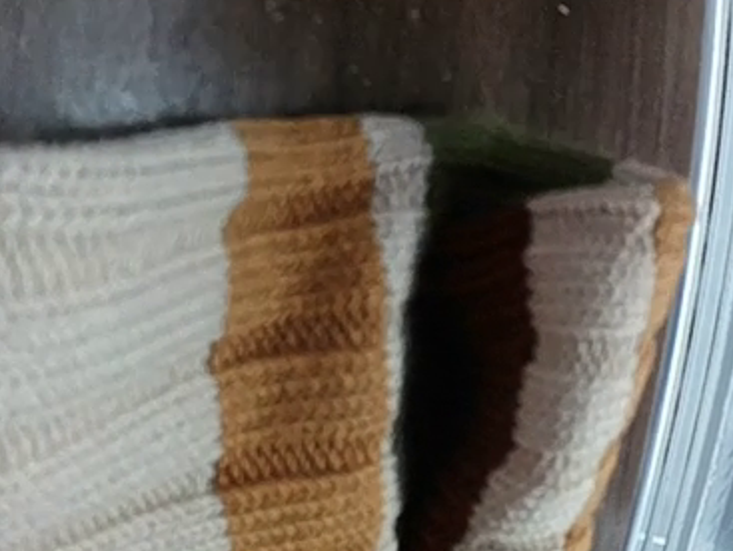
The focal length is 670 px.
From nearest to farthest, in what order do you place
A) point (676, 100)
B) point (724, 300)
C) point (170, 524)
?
1. point (170, 524)
2. point (676, 100)
3. point (724, 300)

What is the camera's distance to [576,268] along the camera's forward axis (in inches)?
2.39

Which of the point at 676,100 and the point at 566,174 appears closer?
the point at 566,174

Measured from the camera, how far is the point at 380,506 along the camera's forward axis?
6.7cm

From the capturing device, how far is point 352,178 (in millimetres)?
61

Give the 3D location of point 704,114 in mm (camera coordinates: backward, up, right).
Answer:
(-151, 41, 84)

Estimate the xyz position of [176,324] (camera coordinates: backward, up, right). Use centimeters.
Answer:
(-5.4, -0.4, -1.6)

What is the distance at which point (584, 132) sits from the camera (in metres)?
0.106

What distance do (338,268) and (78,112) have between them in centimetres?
2.7

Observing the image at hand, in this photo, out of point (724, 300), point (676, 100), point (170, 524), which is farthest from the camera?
point (724, 300)

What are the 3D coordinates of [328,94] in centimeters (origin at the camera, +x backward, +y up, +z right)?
(-6.6, 1.8, -0.4)

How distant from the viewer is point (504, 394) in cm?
6.8

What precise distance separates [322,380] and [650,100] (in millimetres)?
98

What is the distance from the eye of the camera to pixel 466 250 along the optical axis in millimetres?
71

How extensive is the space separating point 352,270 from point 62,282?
0.026 metres

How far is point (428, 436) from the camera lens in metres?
0.078

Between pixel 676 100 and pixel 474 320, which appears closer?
pixel 474 320

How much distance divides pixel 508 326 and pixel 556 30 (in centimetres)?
5.2

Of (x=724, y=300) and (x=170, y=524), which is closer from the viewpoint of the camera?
(x=170, y=524)

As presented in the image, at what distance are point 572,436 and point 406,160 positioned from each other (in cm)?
3.2

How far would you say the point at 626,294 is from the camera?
5.9cm

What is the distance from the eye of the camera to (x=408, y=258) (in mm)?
66
